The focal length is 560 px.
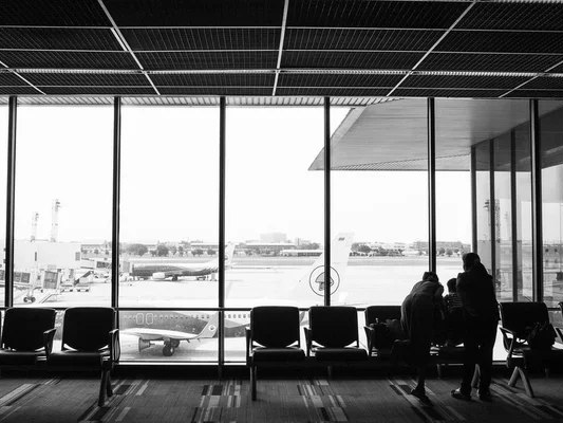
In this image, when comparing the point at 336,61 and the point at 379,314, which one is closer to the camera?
the point at 336,61

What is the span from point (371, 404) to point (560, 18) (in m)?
3.90

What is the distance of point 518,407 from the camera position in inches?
221

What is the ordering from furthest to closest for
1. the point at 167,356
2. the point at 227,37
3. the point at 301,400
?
the point at 167,356 > the point at 301,400 > the point at 227,37

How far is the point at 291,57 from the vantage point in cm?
534

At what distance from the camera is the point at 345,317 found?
258 inches

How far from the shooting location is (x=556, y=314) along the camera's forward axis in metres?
7.48

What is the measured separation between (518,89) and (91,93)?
5062 mm

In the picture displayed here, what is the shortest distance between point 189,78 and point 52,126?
7.47 ft

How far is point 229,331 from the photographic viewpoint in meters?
7.07

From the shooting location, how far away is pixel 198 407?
5527 millimetres

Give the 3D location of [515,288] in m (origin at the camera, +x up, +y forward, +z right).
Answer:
(-1.06, 7.77, 3.23)

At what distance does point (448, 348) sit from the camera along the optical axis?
20.1ft

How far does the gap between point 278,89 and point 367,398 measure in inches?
141

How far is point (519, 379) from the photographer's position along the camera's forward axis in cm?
687

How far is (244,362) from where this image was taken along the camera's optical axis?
23.0 feet

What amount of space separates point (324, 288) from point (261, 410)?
2.20 m

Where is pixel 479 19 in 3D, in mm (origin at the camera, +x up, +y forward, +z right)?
(1487, 4365, 1531)

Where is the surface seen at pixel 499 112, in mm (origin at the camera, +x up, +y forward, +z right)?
(1345, 7668, 2961)

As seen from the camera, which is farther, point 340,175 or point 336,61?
point 340,175

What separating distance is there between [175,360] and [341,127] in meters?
3.70

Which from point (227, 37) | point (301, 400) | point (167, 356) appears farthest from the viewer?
point (167, 356)
